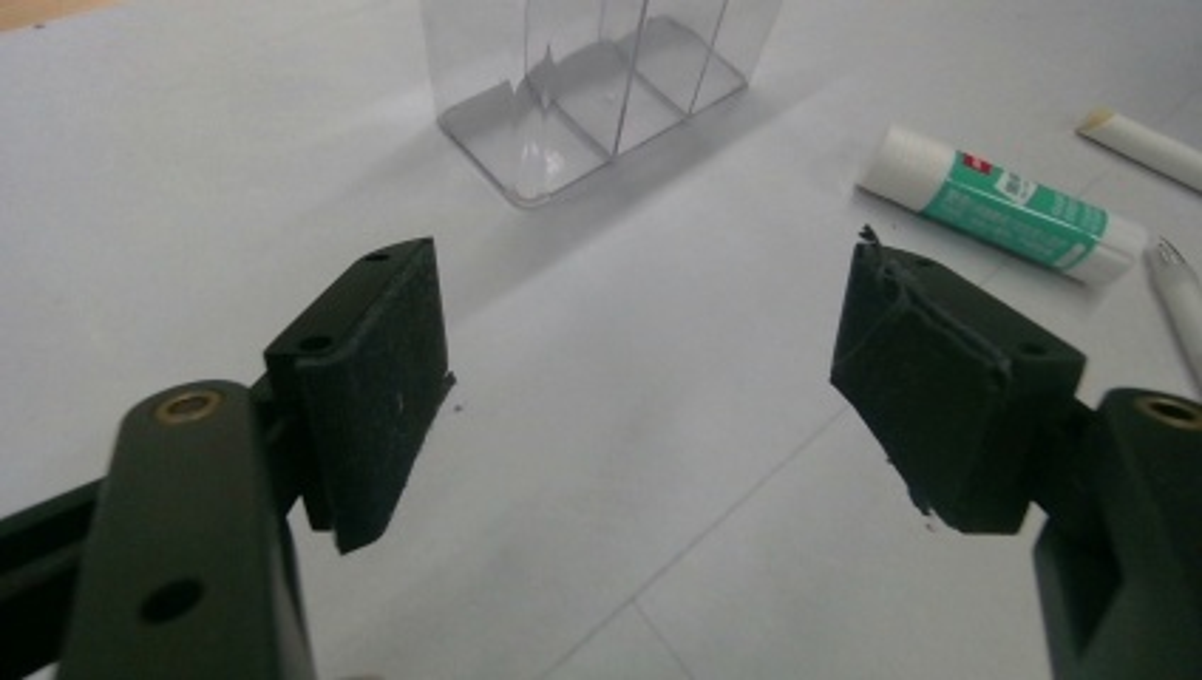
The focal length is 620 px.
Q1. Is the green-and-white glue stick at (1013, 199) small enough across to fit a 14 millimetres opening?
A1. no

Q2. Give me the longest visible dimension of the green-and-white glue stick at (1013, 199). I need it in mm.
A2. 97

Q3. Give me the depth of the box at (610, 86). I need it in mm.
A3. 205

